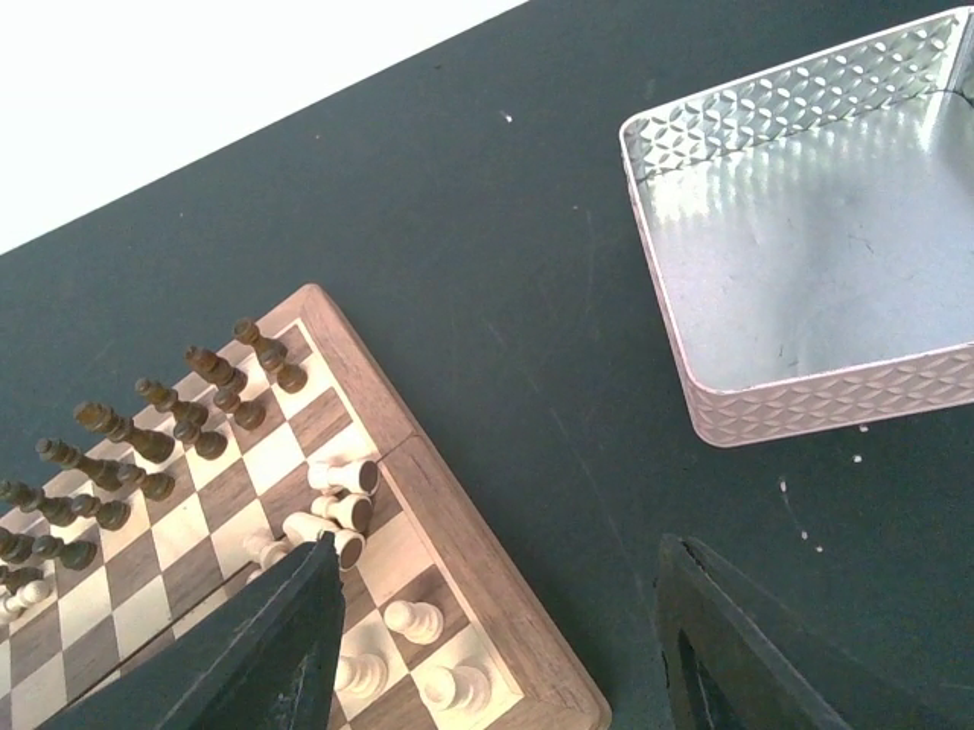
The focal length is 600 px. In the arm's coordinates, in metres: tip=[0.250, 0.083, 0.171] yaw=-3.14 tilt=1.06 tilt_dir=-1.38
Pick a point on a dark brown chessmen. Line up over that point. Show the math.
Dark brown chessmen: pixel (160, 396)
Going straight down, the gripper lands at: (634, 675)
Gap right in the picture ≈ -0.226 m
Gap up in the picture ≈ 0.133 m
Picture right, in the arm's axes = (cos(yaw), sin(yaw)) = (cos(-3.14), sin(-3.14)) = (-1.000, -0.002)
Picture up, in the arm's axes = (-sin(yaw), cos(yaw)) = (0.002, -1.000)
Move = gap right × picture right + gap up × picture up = -0.226 × (-1.000, -0.002) + 0.133 × (0.002, -1.000) = (0.226, -0.133) m
Target = tip + move = (0.250, 0.083) + (0.226, -0.133) = (0.476, -0.050) m
Length of the move = √(0.226² + (-0.133)²) = 0.262 m
Lined up to begin with (within 0.02 m)? 0.262 ≥ 0.02, so no
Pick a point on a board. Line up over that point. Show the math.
Board: pixel (163, 571)
Going straight down, the gripper lands at: (634, 675)
Gap right in the picture ≈ -0.223 m
Gap up in the picture ≈ 0.048 m
Picture right, in the arm's axes = (cos(yaw), sin(yaw)) = (cos(-3.14), sin(-3.14)) = (-1.000, -0.002)
Picture up, in the arm's axes = (-sin(yaw), cos(yaw)) = (0.002, -1.000)
Move = gap right × picture right + gap up × picture up = -0.223 × (-1.000, -0.002) + 0.048 × (0.002, -1.000) = (0.223, -0.048) m
Target = tip + move = (0.250, 0.083) + (0.223, -0.048) = (0.473, 0.035) m
Length of the move = √(0.223² + (-0.048)²) = 0.228 m
Lined up to begin with (within 0.02 m)? 0.228 ≥ 0.02, so no
